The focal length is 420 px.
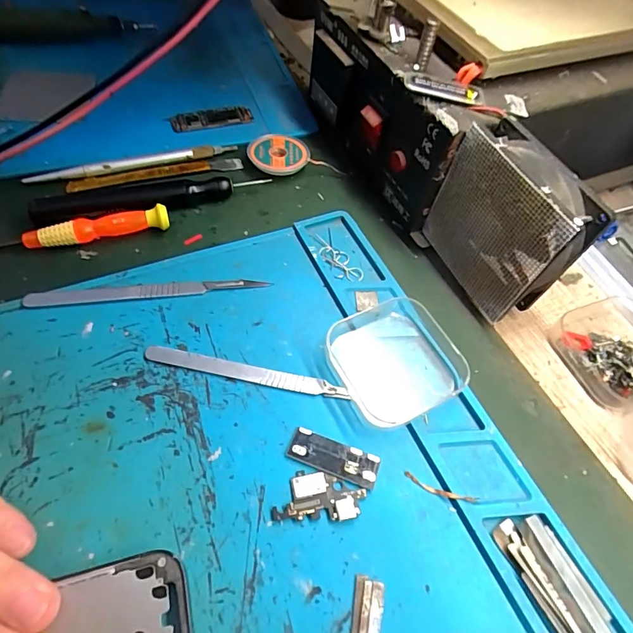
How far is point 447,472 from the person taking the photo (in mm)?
206

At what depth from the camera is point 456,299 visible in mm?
267

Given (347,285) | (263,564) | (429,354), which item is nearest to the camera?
(263,564)

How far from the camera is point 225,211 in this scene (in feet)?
0.969

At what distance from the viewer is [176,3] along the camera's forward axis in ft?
1.398

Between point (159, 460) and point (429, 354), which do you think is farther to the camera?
point (429, 354)

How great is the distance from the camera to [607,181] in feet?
1.091

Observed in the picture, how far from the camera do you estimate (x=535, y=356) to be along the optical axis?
0.833 ft

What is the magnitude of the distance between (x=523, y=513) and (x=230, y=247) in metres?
0.216

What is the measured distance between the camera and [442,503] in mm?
199

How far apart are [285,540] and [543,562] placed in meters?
0.112

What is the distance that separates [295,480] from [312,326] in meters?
0.086

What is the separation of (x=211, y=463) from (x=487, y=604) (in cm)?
13.4

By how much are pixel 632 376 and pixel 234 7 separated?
0.498m

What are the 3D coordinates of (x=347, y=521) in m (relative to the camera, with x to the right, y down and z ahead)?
(0.014, 0.093, 0.192)

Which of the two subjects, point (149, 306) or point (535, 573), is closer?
point (535, 573)

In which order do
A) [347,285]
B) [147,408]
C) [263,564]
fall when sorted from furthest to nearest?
[347,285] > [147,408] > [263,564]

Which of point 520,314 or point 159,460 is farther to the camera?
point 520,314

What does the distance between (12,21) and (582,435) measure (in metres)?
0.560

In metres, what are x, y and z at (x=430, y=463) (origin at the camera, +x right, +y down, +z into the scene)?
(0.056, 0.072, 0.209)

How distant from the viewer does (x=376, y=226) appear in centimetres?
30.0

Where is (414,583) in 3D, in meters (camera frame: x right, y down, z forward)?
(0.042, 0.114, 0.181)

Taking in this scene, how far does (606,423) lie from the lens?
0.234 meters
